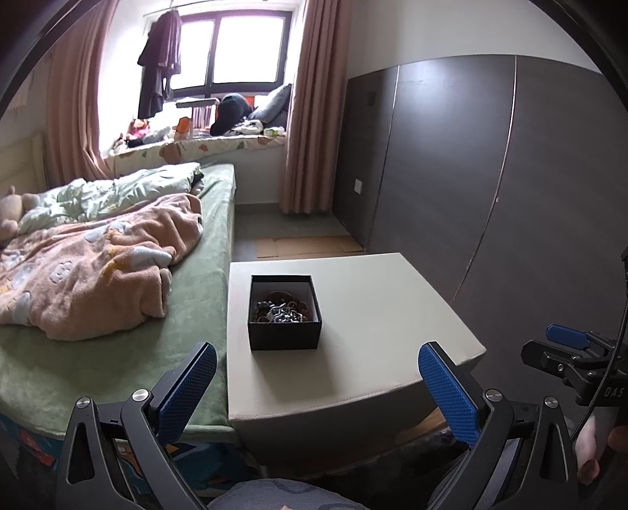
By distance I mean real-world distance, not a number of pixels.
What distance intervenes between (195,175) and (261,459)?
1088 millimetres

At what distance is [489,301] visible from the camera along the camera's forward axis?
2.191 feet

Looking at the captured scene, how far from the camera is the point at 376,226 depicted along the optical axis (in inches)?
54.17

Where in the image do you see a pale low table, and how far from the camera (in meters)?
(373,334), 0.395 meters

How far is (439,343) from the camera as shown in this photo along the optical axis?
37.6 centimetres

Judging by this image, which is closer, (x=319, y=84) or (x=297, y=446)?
(x=297, y=446)

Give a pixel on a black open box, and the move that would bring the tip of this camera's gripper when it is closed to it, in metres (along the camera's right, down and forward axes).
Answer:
(285,312), offset (-0.049, 0.027, 0.244)

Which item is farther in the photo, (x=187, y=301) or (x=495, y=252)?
(x=495, y=252)

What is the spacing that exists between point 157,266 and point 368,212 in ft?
4.24

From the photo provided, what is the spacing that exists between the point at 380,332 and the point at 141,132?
8.838ft

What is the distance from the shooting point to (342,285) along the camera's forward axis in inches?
19.70

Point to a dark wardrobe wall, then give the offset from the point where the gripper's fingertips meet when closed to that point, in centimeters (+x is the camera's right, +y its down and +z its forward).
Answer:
(491, 177), offset (58.1, -35.3, 47.1)

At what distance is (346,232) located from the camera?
1758mm

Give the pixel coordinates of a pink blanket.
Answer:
(90, 271)

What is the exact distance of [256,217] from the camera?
1.84 m

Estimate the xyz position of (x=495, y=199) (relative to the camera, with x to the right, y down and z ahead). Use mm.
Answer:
(586, -240, 604)

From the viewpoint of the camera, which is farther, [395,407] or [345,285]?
[345,285]

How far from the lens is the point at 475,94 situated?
54.4 centimetres

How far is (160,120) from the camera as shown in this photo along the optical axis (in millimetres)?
1752

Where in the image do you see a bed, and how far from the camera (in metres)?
(147, 359), 0.288 metres

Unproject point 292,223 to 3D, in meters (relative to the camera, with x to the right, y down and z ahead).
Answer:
(-0.182, -0.373, 1.806)

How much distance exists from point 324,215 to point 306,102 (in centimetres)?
94.5
